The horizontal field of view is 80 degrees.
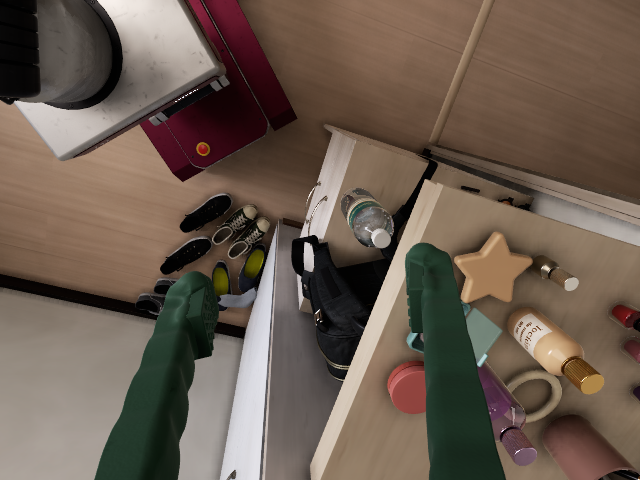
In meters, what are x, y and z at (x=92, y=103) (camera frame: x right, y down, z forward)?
(-0.338, -0.203, 0.566)

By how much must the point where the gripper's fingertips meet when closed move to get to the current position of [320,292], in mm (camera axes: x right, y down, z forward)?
(5, 84, 577)

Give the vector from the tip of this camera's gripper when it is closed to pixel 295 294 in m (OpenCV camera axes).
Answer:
(-0.066, 0.138, 0.929)

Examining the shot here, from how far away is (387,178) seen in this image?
0.916m

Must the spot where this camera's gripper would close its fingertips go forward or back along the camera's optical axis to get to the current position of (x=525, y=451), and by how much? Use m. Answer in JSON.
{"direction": "forward", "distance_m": 0.191}

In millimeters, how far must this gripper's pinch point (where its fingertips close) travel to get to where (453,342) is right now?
83

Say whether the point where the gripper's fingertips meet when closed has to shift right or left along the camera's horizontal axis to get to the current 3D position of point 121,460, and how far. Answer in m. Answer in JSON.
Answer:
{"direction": "left", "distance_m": 0.035}

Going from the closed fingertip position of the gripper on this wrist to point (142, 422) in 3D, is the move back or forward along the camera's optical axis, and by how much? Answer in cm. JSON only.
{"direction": "back", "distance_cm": 8.6}

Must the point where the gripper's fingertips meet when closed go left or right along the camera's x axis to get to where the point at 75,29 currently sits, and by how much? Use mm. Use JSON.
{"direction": "left", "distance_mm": 291}

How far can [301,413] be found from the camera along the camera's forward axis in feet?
2.227

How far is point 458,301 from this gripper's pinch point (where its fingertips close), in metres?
0.070

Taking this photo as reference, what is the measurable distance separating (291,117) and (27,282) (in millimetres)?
1420

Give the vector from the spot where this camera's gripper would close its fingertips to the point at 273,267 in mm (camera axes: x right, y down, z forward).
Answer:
(-154, 74, 1126)

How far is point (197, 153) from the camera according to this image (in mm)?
1378

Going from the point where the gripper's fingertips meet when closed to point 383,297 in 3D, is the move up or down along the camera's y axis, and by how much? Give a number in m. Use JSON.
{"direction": "down", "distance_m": 0.052}

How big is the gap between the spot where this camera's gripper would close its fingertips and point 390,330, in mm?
303

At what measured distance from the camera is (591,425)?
501 millimetres

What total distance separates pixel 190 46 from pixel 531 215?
50.9 cm

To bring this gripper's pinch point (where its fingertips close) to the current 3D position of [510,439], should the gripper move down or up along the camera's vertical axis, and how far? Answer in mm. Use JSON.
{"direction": "down", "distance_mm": 177}

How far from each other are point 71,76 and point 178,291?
0.462 meters
